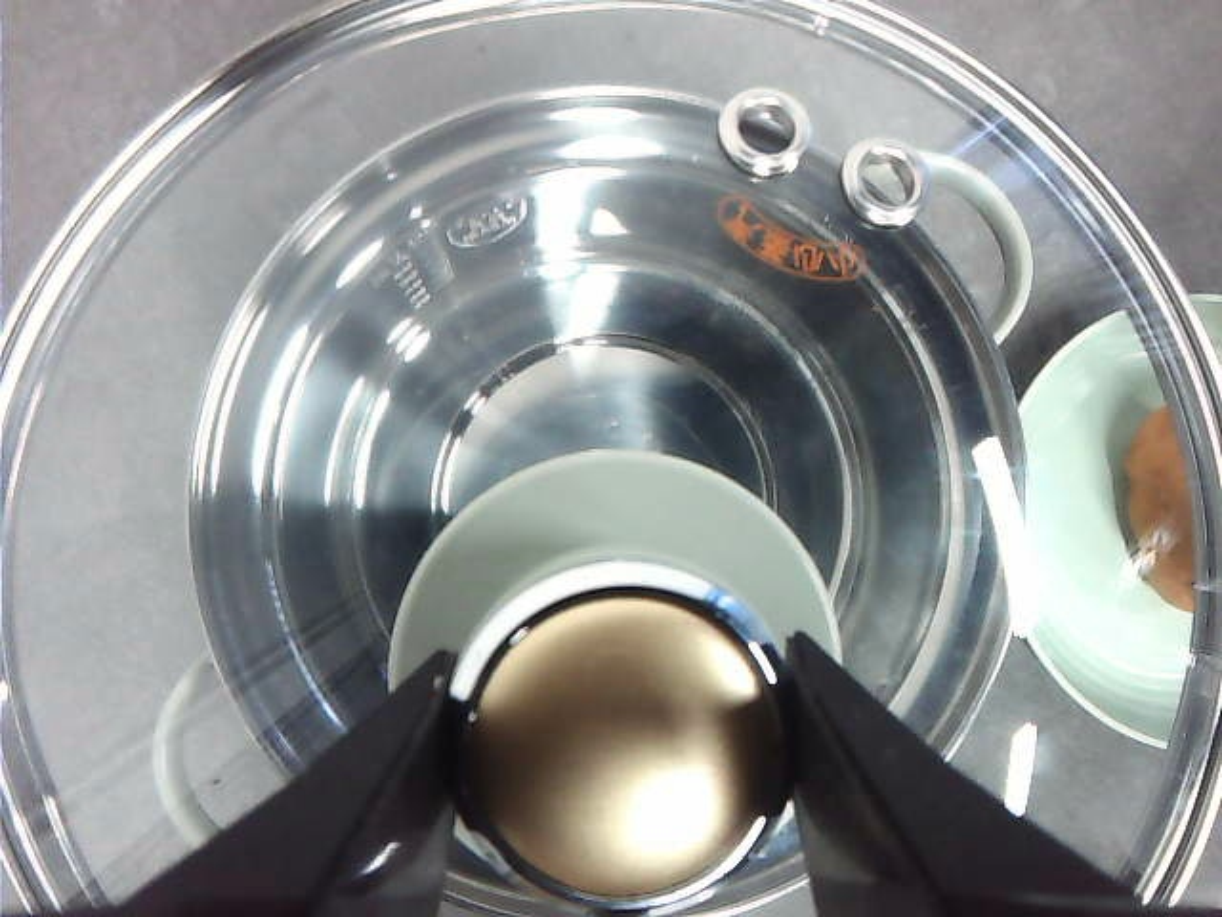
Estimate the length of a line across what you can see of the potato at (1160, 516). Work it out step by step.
Real span: about 8.5 cm
Edges: (1155, 412), (1164, 599)
Span in pixels = sqrt((1164 - 1155)^2 + (599 - 412)^2) = 187 px
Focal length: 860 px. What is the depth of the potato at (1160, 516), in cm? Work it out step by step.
Distance from the camera = focal length * real span / span in pixels = 860 * 8.5 / 187 = 39.1 cm
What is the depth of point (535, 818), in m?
0.080
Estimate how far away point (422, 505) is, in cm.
30.5
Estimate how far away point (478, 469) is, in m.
0.320
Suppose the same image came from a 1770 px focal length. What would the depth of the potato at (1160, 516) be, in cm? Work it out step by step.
Distance from the camera = focal length * real span / span in pixels = 1770 * 8.5 / 187 = 80.5 cm
